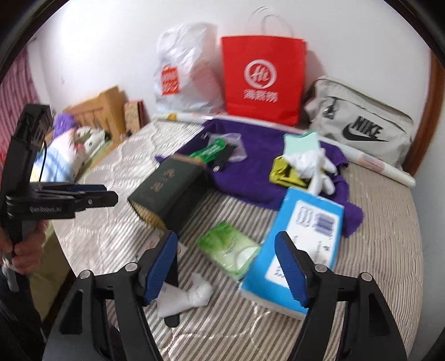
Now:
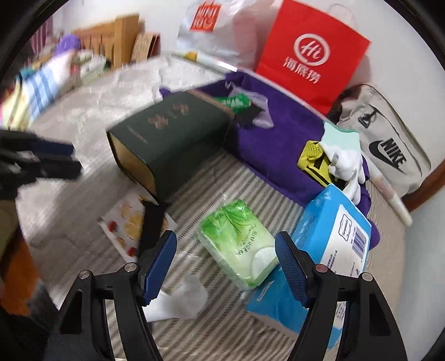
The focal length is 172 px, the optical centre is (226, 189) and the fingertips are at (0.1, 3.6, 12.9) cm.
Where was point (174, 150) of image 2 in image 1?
[170, 202]
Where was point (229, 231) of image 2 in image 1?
[217, 242]
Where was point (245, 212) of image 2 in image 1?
[227, 228]
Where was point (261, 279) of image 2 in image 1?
[244, 269]
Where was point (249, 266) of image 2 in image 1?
[234, 261]
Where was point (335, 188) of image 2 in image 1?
[294, 189]
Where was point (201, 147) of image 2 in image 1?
[188, 194]
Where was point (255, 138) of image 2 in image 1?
[226, 175]
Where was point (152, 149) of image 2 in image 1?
[158, 204]
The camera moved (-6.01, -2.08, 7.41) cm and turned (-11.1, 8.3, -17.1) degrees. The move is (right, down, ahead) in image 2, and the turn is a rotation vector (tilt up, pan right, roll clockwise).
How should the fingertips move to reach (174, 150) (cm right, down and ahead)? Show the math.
In image 1: (170, 202)
Lens distortion: small
Without the rotation = (170, 202) rotated by (11.1, -8.3, 17.1) degrees = (144, 146)
Disparity in x = 144 - 174 = -30 px
Pixels from centre = 144 - 226 = -82 px
Depth = (focal length * move right - pixels from centre * move ahead) / disparity = (172 * (-6.01) - (-82) * 7.41) / (-30) = (-1033.72 - (-607.62)) / (-30) = -426.1 / (-30) = 14.2 cm
Right of the camera ≈ -4.5 cm
Down from the camera ≈ -3.3 cm
Offset = (right, down, depth) - fingertips = (-4.5, -3.3, 14.2) - (0.1, 3.6, 12.9) = (-4.6, -6.9, 1.3) cm
If I closed now, would that point be between the fingertips? no
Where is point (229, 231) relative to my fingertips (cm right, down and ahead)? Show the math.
In image 1: (217, 242)
Lens distortion: small
Without the rotation = (217, 242) rotated by (11.1, -8.3, 17.1) degrees = (183, 200)
Disparity in x = 183 - 229 = -46 px
Pixels from centre = 183 - 226 = -43 px
Depth = (focal length * move right - pixels from centre * move ahead) / disparity = (172 * (-6.01) - (-43) * 7.41) / (-46) = (-1033.72 - (-318.63)) / (-46) = -715.09 / (-46) = 15.5 cm
Right of the camera ≈ 0.4 cm
Down from the camera ≈ 3.9 cm
Offset = (right, down, depth) - fingertips = (0.4, 3.9, 15.5) - (0.1, 3.6, 12.9) = (0.3, 0.3, 2.6) cm
If I closed now, would that point be between the fingertips? no
